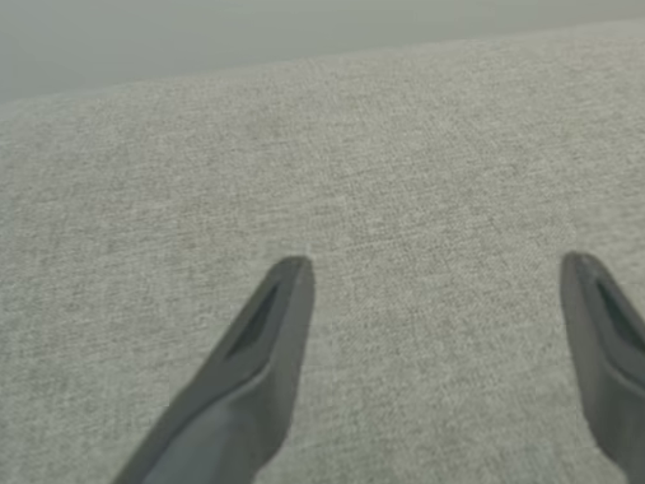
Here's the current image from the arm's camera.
- From the camera, how far is pixel (349, 82)? Use centimetres. Reply in plain English.
- I'd estimate 22.8 centimetres.
- Estimate how far from the lens pixel (582, 84) is. Use centimetres. Reply in plain English.
- Depth: 20.8 centimetres.
- What's the depth of pixel (496, 478) in this frame? Use centimetres. Reply in plain English.
- 10.6 centimetres, roughly.
- Which of pixel (24, 59) and pixel (202, 219) is at the greater distance from the camera? Reply in plain English.
- It's pixel (24, 59).
- Which is further into the scene, pixel (363, 326) or pixel (85, 224)? Reply in plain English.
- Pixel (85, 224) lies farther out.
- Tell me how far it is between pixel (85, 224) and pixel (24, 59). Use centimetres. Reply in plain English.
- About 36.2 centimetres apart.
